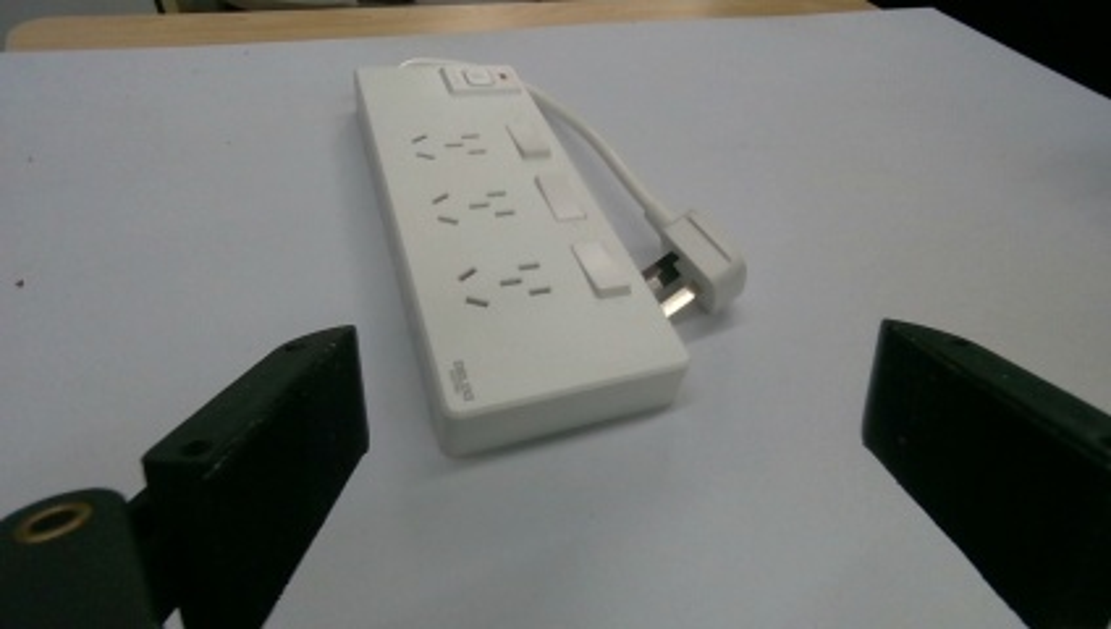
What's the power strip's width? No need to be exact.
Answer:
0.09 m
